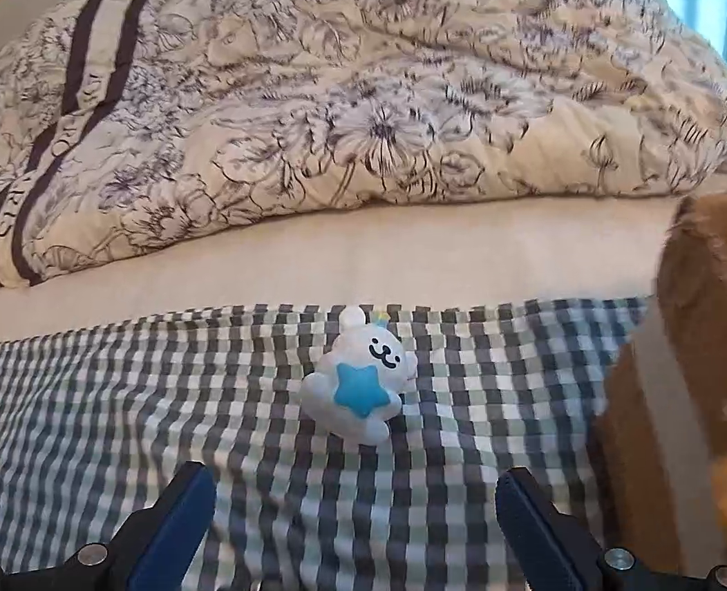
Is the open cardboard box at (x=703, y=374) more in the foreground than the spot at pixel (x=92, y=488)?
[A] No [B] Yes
B
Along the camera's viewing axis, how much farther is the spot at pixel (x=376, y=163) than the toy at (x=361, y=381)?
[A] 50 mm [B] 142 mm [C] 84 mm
B
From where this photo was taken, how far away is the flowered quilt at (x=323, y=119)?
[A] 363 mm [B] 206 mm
A
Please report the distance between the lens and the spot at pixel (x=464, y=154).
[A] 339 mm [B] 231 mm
A
